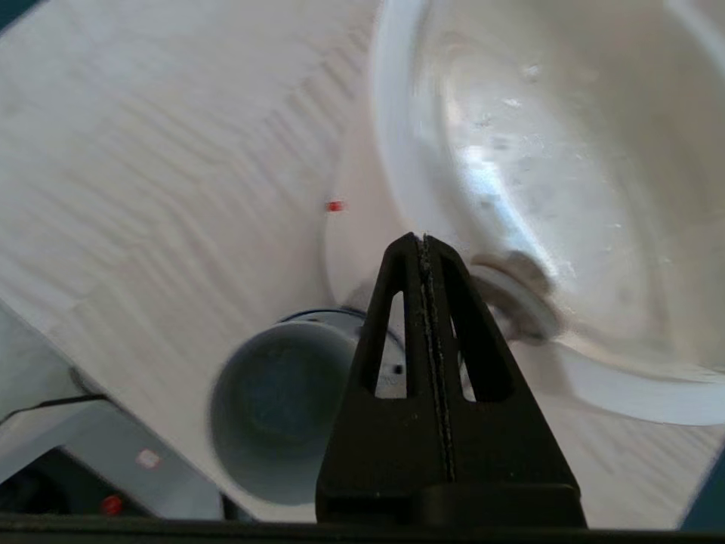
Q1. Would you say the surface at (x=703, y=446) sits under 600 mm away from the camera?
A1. Yes

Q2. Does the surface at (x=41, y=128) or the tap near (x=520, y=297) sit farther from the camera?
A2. The surface at (x=41, y=128)

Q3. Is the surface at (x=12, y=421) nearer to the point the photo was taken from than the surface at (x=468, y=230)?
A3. No

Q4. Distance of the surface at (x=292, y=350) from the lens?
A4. 224 mm

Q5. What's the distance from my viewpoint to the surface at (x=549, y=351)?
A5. 148 mm

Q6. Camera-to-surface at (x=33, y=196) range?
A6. 384 mm

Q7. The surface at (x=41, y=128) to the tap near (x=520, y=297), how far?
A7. 418 mm

